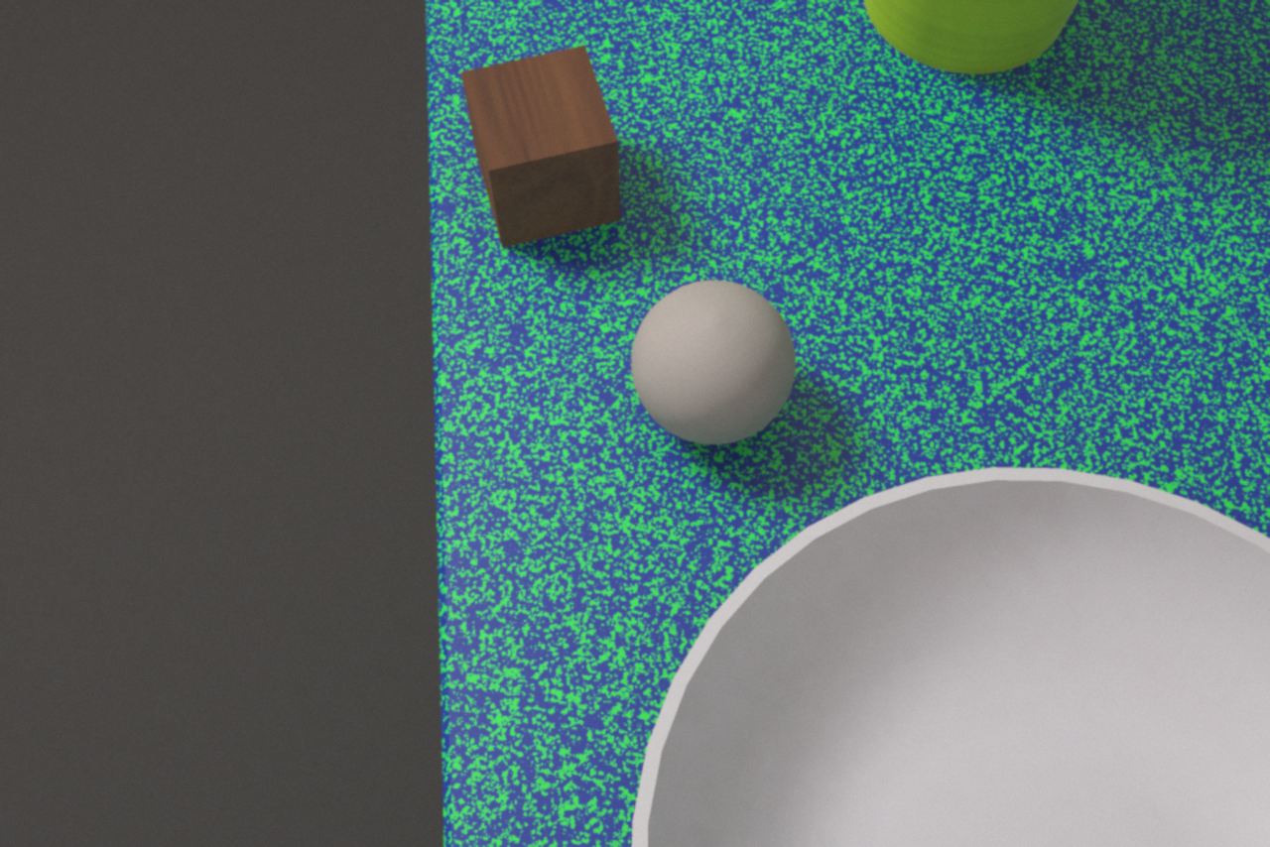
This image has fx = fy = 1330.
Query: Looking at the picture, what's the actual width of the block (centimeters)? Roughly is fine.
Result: 4
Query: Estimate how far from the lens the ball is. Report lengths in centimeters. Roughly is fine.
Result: 30
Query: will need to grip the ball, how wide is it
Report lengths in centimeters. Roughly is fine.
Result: 4
